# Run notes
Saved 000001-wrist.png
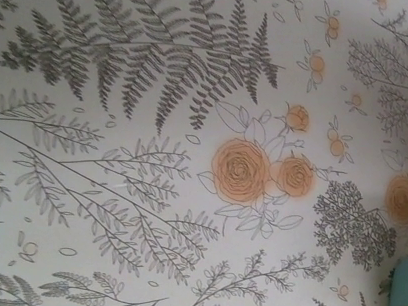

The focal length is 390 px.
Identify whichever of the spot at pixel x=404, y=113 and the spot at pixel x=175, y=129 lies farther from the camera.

the spot at pixel x=404, y=113

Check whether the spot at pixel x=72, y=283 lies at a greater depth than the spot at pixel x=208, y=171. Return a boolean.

false

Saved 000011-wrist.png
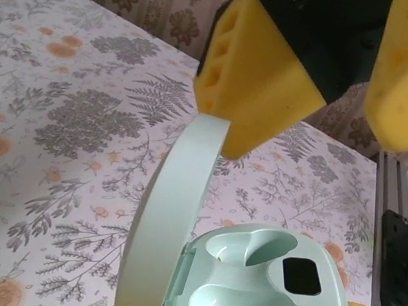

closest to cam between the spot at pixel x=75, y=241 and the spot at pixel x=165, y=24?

the spot at pixel x=75, y=241

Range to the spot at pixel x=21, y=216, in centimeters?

36 cm

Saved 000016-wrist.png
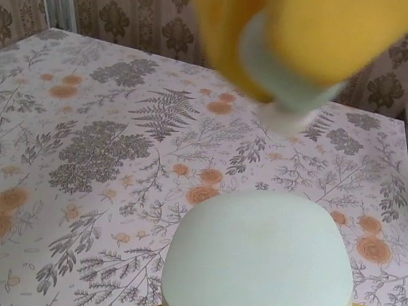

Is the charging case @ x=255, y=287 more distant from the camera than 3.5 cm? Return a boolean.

true

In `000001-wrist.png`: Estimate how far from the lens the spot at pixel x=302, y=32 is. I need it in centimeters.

27 cm

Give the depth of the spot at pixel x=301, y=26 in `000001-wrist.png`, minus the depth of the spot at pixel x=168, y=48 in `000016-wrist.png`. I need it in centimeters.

-57 cm

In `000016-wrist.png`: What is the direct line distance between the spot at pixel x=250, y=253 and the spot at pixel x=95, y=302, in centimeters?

30 cm

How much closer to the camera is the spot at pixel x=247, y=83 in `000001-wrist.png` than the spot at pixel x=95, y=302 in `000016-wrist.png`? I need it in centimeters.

8 cm

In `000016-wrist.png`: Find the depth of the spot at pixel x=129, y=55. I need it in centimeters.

76 cm

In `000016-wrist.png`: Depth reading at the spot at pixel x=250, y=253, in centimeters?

8 cm

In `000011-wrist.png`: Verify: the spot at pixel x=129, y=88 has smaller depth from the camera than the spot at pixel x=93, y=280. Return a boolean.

false

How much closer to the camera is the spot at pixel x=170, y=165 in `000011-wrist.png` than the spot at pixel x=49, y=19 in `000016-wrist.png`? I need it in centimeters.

80 cm

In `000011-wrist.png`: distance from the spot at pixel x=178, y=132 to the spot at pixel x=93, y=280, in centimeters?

27 cm

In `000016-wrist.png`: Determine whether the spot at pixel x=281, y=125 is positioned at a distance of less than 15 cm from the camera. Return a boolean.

true

